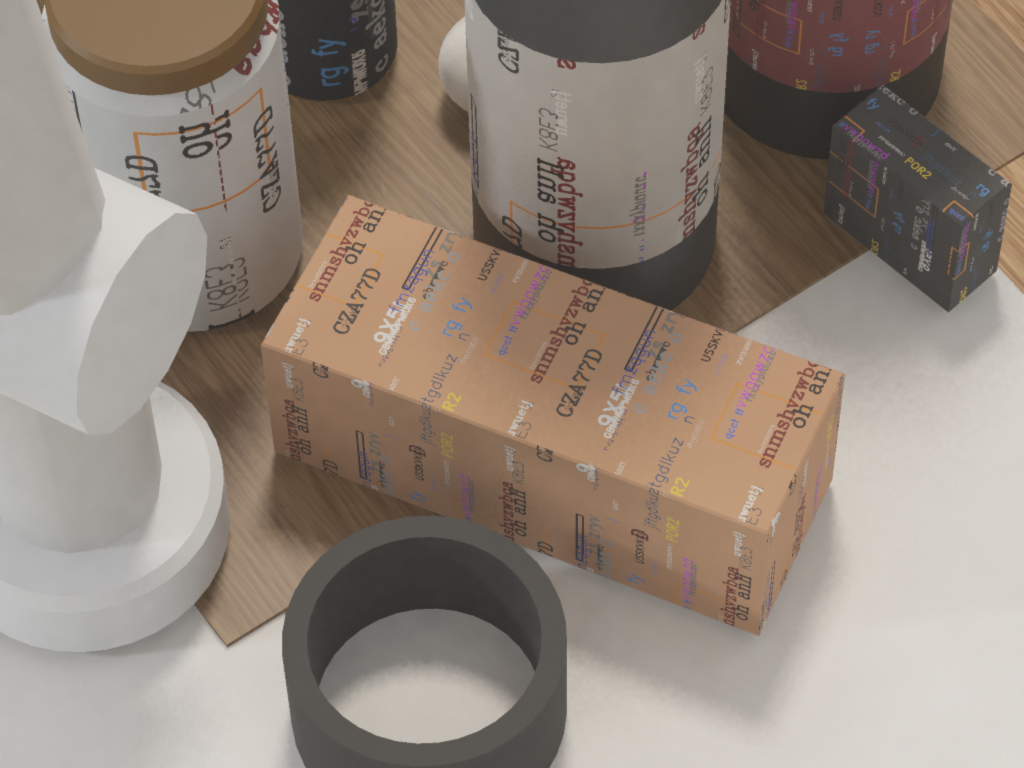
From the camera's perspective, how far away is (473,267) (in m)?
1.22

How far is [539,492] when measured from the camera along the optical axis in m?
1.20

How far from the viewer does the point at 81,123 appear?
1191mm

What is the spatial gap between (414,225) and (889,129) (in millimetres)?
173

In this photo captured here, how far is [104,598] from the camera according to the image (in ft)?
3.90

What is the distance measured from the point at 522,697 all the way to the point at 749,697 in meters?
0.09

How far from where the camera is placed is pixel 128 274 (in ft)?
3.51

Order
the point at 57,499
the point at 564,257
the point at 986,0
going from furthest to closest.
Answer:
the point at 986,0
the point at 564,257
the point at 57,499

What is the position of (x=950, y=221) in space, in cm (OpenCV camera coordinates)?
(15.1, -5.6, 124.4)

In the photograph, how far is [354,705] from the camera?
1.21 metres

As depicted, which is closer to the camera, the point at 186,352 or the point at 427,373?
the point at 427,373

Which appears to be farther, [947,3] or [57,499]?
[947,3]

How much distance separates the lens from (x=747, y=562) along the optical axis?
1178mm

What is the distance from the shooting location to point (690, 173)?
1225 mm

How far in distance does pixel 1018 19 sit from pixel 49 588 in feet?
4.80

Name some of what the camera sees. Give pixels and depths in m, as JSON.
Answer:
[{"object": "box", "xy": [916, 198], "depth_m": 1.252}]

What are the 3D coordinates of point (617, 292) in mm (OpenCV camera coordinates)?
(35, -31, 1209)

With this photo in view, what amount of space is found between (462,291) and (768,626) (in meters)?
0.15
